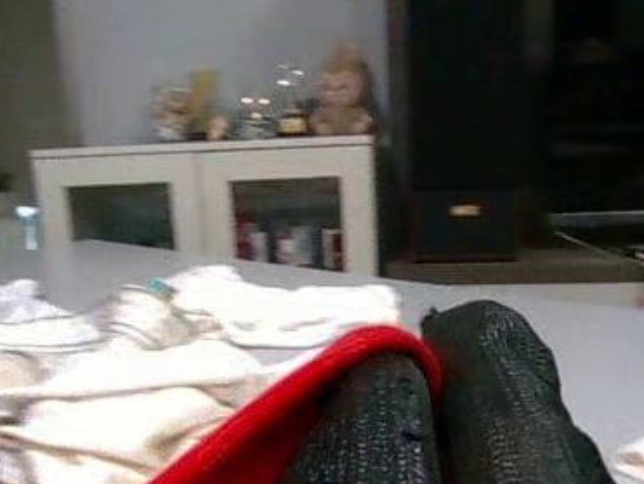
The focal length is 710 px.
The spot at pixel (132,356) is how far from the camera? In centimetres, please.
about 40.7 centimetres

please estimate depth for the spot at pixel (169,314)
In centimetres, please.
about 47.0 centimetres

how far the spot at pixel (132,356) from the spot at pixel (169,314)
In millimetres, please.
about 66 millimetres

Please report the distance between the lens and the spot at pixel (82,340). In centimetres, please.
about 54.3 centimetres

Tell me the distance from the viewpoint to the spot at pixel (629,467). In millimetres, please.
about 412 millimetres

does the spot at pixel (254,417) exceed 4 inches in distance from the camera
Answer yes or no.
no

